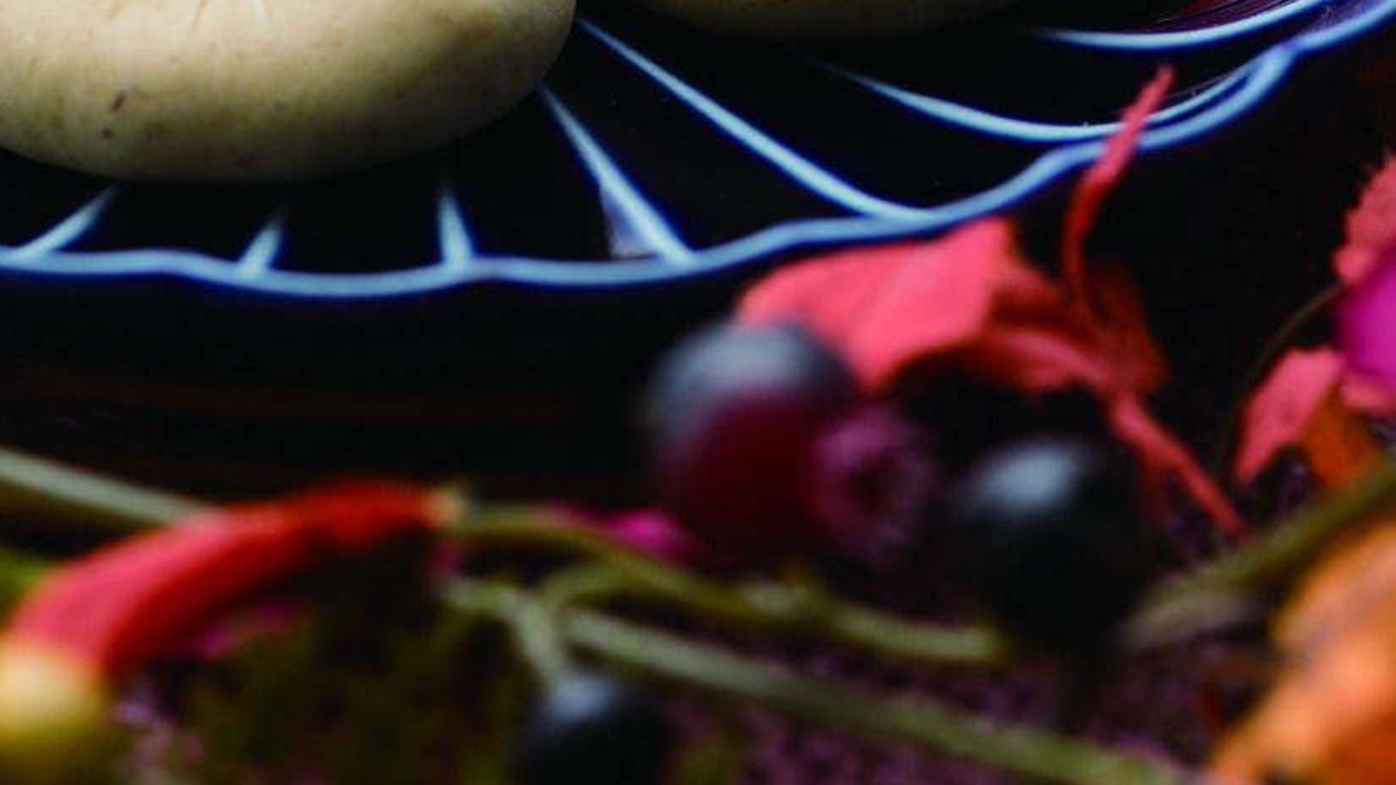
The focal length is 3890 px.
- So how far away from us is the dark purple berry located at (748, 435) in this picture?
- 19.5 centimeters
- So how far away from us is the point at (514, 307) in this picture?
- 22.7 centimeters
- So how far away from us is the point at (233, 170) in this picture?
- 25.4 centimeters
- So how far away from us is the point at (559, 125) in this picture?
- 26.9 centimeters
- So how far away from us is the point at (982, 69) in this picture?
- 27.3 centimeters
